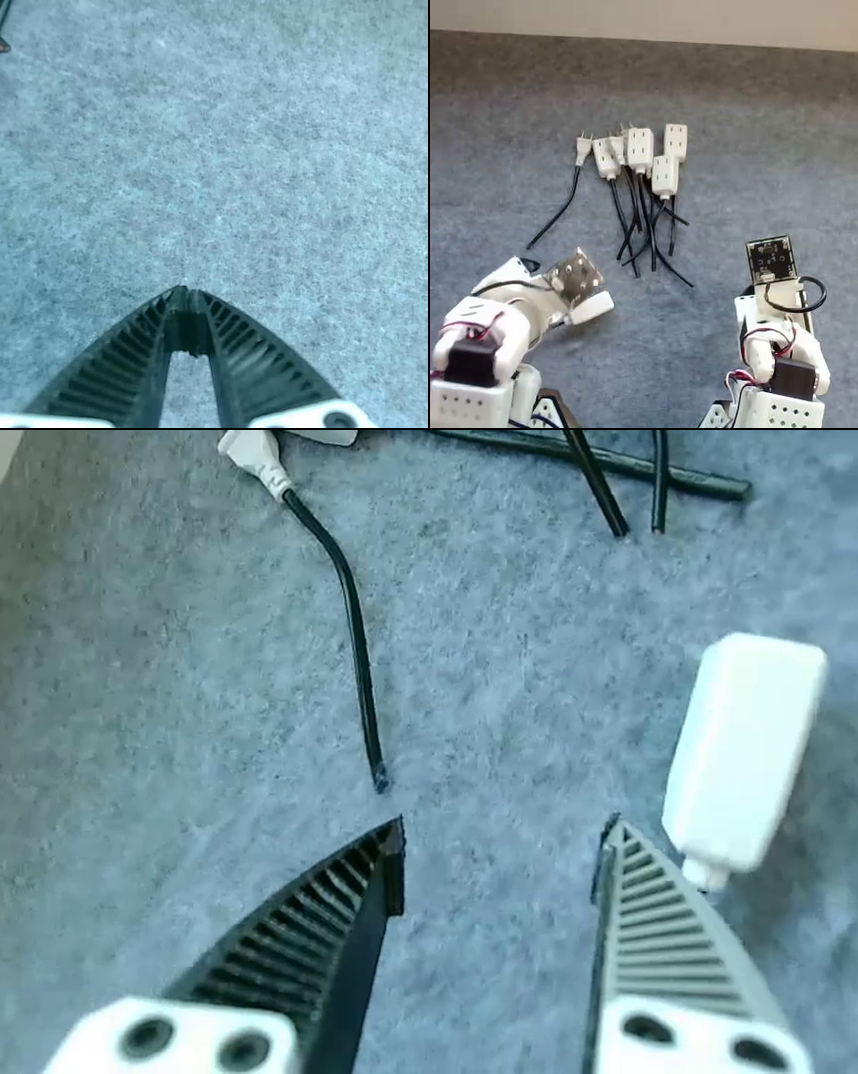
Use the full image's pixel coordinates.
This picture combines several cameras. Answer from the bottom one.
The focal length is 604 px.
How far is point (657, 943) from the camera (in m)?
0.091
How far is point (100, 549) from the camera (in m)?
0.271
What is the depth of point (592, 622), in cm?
16.6
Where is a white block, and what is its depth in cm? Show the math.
Pixel: (741, 749)
Endpoints: (677, 744), (795, 778)
Size in pixels = √((795 - 677)² + (778 - 744)²) = 123 px
Physical size ≈ 2.6 cm
Depth = focal length × physical size / size in pixels = 604 × 2.6 / 123 = 12.8 cm
